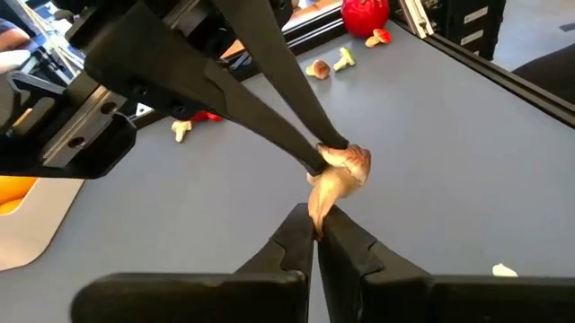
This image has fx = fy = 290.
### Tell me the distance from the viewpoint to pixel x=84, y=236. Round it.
14 in

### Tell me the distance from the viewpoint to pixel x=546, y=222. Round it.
8 in

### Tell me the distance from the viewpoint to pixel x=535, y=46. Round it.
55 in

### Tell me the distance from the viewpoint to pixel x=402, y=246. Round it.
9 in

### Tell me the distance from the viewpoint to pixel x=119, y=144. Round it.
6 in

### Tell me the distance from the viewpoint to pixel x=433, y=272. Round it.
8 in

